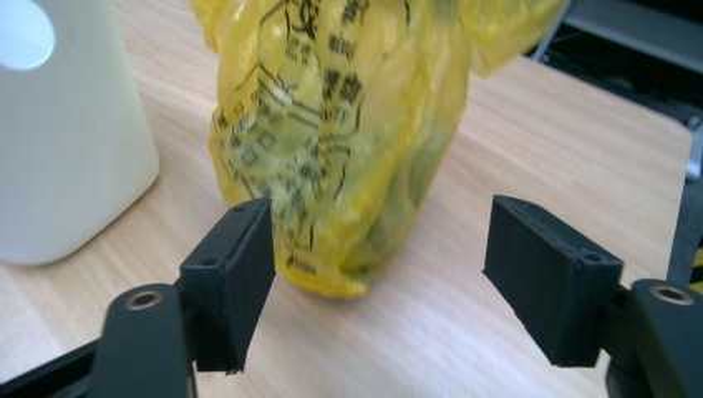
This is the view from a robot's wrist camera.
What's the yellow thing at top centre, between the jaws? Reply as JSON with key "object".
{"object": "plastic bag"}
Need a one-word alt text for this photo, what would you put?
Gripper
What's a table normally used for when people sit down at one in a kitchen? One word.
Eating
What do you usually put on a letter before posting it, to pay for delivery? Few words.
A postage stamp
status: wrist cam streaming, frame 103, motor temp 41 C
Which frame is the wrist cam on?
Frame 103
Let me know the depth of the spot at (63, 88). Reply in plain English.
Approximately 158 mm.
